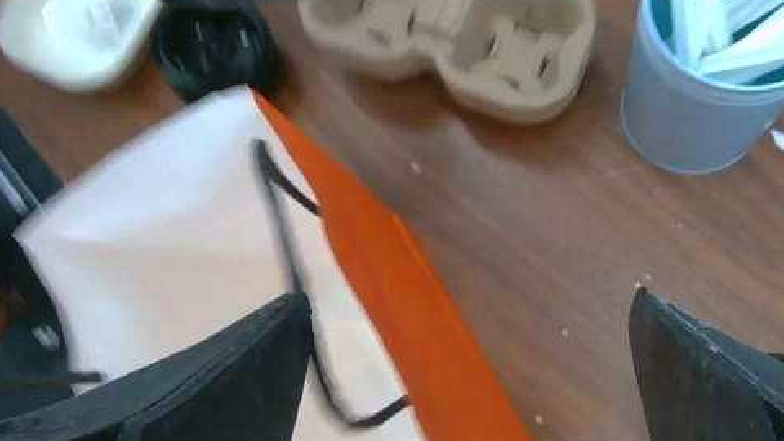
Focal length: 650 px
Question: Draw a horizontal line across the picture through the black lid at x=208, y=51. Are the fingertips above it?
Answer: No.

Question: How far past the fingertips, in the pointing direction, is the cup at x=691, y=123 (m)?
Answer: The cup at x=691, y=123: 0.219 m.

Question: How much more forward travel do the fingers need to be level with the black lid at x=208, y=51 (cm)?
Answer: About 35.1 cm.

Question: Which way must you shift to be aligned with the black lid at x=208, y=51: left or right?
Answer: Easy: left.

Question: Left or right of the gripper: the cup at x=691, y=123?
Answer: Looks like right.

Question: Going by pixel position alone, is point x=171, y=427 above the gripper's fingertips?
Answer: No.

